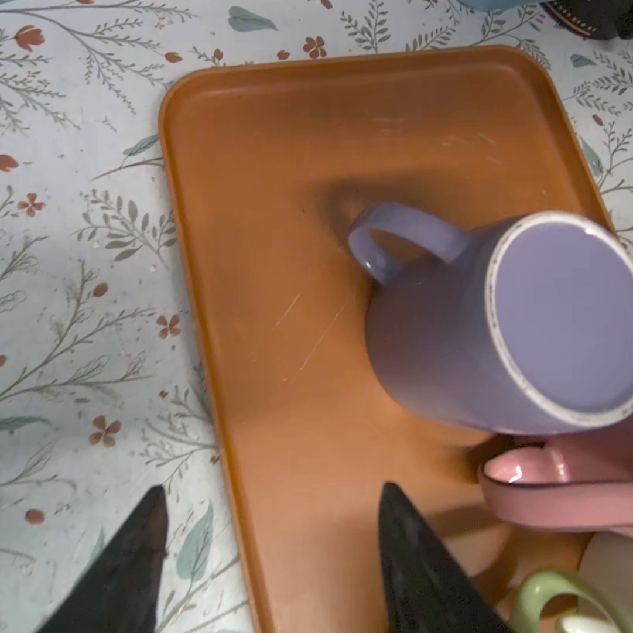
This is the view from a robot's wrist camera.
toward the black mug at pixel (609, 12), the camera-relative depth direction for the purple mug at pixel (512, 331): farther
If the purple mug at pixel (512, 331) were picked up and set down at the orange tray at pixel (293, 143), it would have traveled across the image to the left.
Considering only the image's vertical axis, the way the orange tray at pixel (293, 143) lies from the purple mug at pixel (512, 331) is up.
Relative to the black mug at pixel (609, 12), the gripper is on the left.
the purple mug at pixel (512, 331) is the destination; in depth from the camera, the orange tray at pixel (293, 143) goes closer
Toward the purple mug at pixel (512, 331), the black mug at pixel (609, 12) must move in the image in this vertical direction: down.
